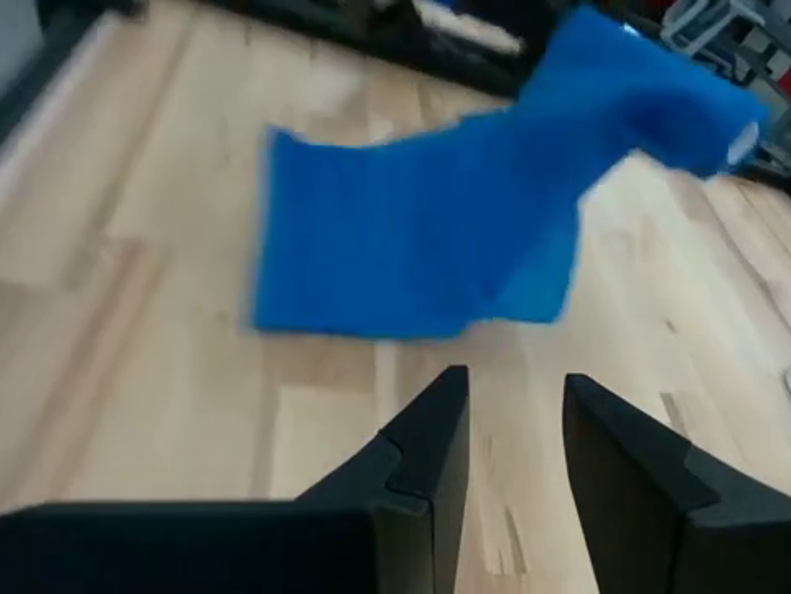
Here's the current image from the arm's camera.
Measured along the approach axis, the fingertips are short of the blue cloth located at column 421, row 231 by 190 millimeters.
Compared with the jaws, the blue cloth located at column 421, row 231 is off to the left.
